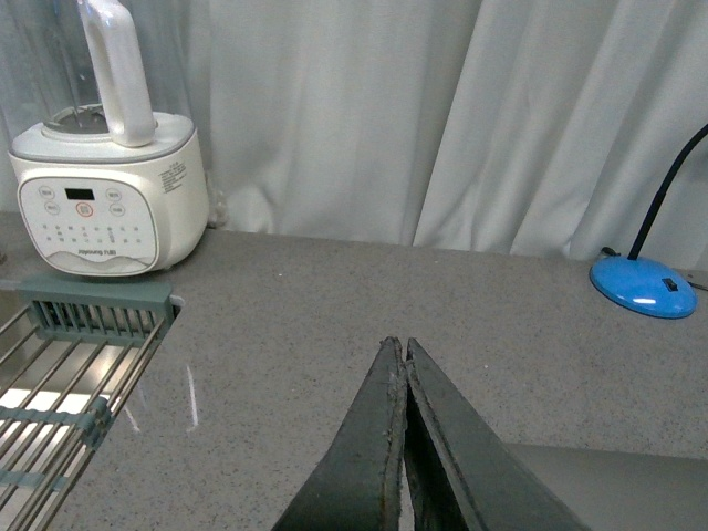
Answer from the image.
camera to the point at 215,272 distance pls

~62 centimeters.

How long would a straight line from the point at 276,240 to the point at 677,144 be?

~60 centimeters.

Estimate the distance that separates the point at 682,33 and the point at 215,272.

~68 centimeters.

Give the depth of the point at 682,33 relative to the camera.

~54 centimeters.

the depth at the point at 276,240?

~70 centimeters.

How far into the scene is the point at 677,144, counting from the camera?

~61 centimeters.

